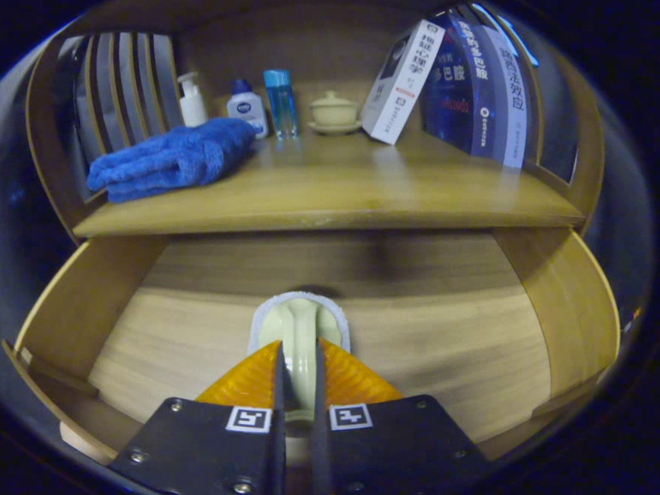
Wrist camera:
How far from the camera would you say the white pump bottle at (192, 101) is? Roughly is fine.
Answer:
298 millimetres.
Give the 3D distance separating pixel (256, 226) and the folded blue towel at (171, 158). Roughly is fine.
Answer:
121 millimetres.
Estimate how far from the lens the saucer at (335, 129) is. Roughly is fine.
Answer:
329 millimetres.
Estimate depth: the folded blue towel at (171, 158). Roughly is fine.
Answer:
172 millimetres.
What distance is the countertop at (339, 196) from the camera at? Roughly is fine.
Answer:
167 millimetres.
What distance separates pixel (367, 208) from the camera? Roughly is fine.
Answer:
151 millimetres.
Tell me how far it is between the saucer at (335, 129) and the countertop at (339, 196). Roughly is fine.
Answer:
229 millimetres.
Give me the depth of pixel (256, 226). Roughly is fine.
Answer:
154 millimetres.
